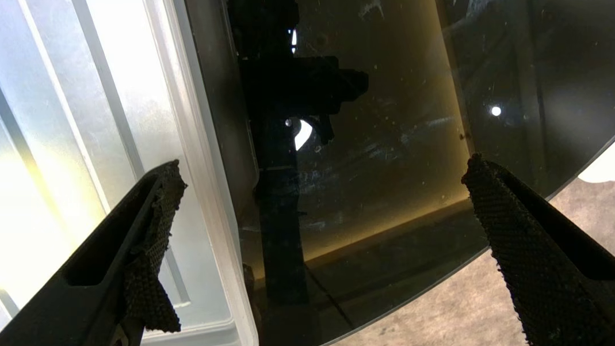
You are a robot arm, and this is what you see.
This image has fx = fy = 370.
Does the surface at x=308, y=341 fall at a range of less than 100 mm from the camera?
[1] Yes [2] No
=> 2
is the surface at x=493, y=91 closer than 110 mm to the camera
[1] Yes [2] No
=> 2
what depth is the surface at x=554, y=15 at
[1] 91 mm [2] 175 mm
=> 2
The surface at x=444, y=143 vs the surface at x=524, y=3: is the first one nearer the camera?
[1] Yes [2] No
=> 2
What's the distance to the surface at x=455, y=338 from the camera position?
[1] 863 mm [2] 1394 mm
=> 1
